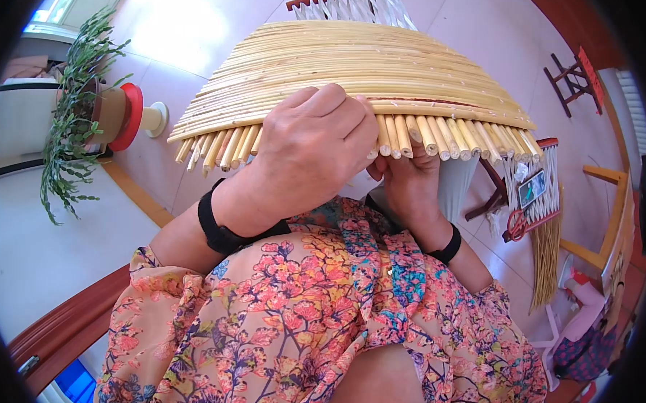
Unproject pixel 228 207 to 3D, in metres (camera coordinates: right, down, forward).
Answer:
(-0.081, 0.005, 0.179)

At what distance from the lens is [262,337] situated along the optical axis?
124 millimetres

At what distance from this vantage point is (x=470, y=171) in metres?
0.30

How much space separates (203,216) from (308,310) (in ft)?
0.44

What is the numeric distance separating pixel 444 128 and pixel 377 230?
0.19 meters

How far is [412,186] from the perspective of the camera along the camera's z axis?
0.20 meters

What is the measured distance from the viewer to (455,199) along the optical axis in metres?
0.31

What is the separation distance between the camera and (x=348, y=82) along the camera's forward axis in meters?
0.20

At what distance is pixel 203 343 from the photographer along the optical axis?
11.5 cm

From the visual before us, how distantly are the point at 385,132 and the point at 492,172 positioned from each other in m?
0.69

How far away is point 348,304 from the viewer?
15.9 centimetres

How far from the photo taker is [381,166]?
22.4 centimetres

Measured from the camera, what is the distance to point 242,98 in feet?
0.76

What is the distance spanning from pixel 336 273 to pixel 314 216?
0.14m

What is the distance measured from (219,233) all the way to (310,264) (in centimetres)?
8.9

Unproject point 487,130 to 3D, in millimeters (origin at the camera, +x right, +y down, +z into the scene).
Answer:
(147, -64, 152)

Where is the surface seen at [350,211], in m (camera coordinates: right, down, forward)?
(0.039, 0.015, 0.314)
